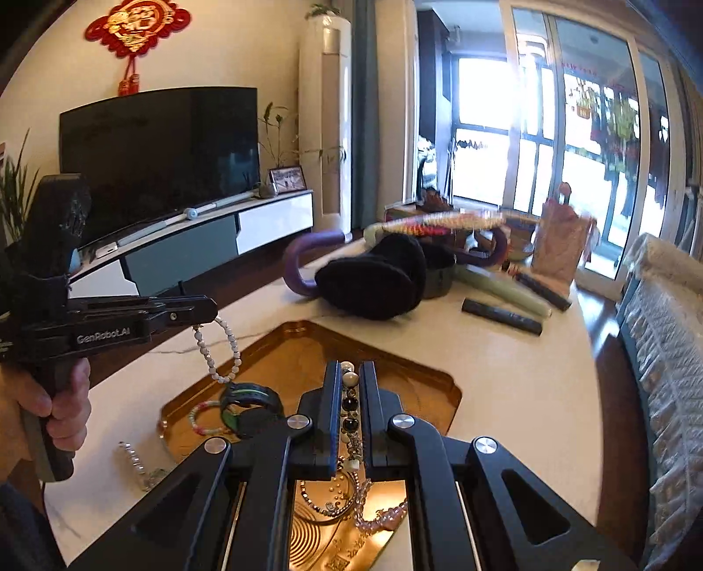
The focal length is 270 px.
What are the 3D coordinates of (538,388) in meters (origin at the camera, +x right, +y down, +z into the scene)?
(0.242, 0.116, 0.272)

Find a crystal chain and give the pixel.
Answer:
(135, 465)

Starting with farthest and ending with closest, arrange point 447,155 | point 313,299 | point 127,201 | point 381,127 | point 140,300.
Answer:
point 447,155 → point 381,127 → point 127,201 → point 313,299 → point 140,300

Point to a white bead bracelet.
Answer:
(219, 347)

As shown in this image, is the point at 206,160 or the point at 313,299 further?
the point at 206,160

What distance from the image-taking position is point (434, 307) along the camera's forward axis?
17.26 inches

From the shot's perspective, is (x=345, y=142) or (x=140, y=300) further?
(x=345, y=142)

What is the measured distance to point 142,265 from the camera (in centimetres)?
87.8

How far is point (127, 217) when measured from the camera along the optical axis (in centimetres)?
85.7

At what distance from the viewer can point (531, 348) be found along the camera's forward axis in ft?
1.11

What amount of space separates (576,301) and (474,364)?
15.19 inches

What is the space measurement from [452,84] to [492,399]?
12.192ft

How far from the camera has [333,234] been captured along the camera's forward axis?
1.557ft

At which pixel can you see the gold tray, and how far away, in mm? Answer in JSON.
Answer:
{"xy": [443, 387], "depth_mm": 281}

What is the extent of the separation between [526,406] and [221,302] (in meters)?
1.29

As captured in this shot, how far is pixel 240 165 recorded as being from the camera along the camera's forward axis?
127.1 centimetres

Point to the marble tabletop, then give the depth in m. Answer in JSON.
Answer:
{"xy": [518, 364], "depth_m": 0.314}

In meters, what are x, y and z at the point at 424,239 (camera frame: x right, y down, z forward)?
(0.135, -0.107, 0.472)

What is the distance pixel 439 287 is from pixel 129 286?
44.95 inches

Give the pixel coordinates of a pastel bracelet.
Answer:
(200,417)

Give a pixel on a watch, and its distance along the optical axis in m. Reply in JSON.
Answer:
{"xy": [250, 401], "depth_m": 0.204}

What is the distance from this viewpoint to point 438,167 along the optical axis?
2.64 m

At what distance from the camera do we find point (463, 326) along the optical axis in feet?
1.29
